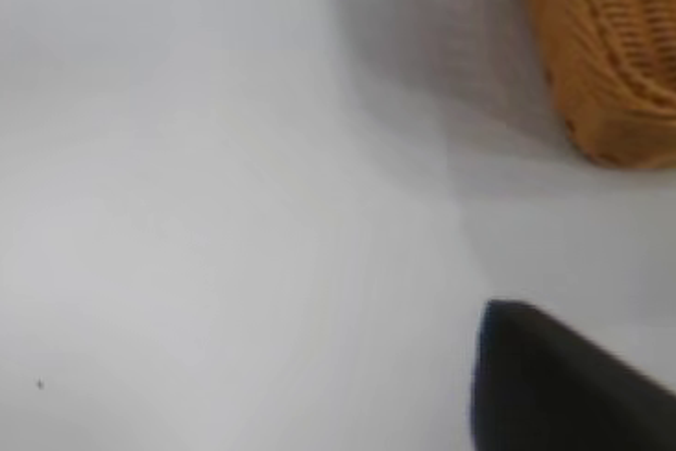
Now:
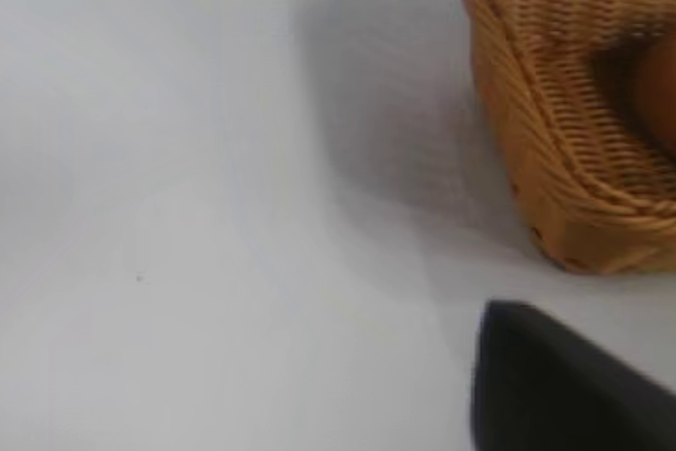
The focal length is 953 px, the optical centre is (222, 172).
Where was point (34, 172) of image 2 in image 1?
[31, 58]
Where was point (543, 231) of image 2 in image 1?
[578, 125]
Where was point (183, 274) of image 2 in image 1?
[192, 170]
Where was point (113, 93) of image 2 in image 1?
out of view
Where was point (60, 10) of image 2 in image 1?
out of view
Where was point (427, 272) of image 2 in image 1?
[451, 167]
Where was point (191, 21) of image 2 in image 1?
out of view
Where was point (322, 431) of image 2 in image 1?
[336, 338]
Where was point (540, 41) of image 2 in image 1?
out of view
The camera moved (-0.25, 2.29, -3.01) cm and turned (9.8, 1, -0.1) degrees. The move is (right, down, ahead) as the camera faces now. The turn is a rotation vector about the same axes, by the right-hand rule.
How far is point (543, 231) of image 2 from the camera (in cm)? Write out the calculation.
Same point in image 1: (578, 125)
Lens distortion: small
With the camera's turn undone = (578, 125) rotated by (-9.8, -1, 0.1) degrees = (561, 289)
Parallax in y = 289 − 231 = 58 px
Pixels from centre = 289 − 172 = 117 px
Depth = (focal length × move down − pixels from centre × move ahead) ÷ parallax = (953 × 2.29 − 117 × (-3.01)) ÷ 58 = (2182.37 − (-352.17)) ÷ 58 = 2534.54 ÷ 58 = 43.7 cm
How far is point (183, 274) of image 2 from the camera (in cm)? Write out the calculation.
Same point in image 1: (192, 170)
Lens distortion: small
With the camera's turn undone = (192, 170) rotated by (-9.8, -1, 0.1) degrees = (175, 335)
Parallax in y = 335 − 274 = 61 px
Pixels from centre = 335 − 172 = 163 px
Depth = (focal length × move down − pixels from centre × move ahead) ÷ parallax = (953 × 2.29 − 163 × (-3.01)) ÷ 61 = (2182.37 − (-490.63)) ÷ 61 = 2673 ÷ 61 = 43.8 cm
